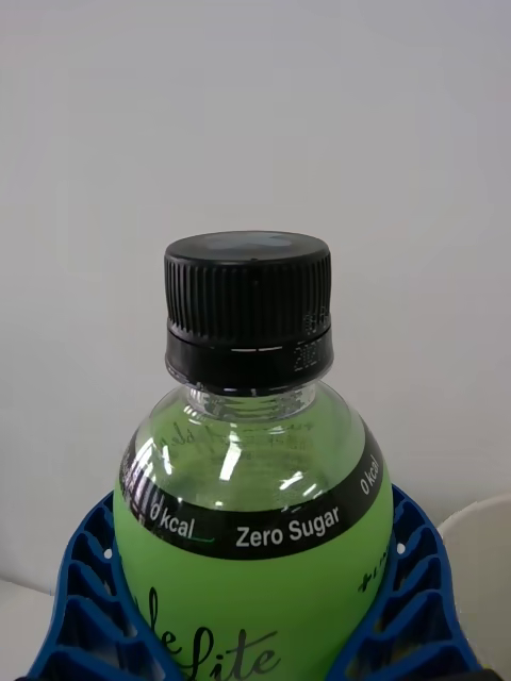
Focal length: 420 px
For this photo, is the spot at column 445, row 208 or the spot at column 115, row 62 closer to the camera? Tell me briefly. That would be the spot at column 445, row 208.
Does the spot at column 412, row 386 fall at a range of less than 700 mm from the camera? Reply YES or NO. YES
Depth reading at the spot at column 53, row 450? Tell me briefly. The camera is 545 mm from the spot at column 53, row 450.
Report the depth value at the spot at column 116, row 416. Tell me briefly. Roughly 481 mm from the viewpoint.
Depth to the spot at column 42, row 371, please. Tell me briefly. About 517 mm.
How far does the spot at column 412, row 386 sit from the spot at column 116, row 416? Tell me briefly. About 325 mm apart.
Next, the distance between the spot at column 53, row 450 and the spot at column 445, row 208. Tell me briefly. Roughly 528 mm in a straight line.
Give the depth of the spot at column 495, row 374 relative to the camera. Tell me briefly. Somewhere near 310 mm.
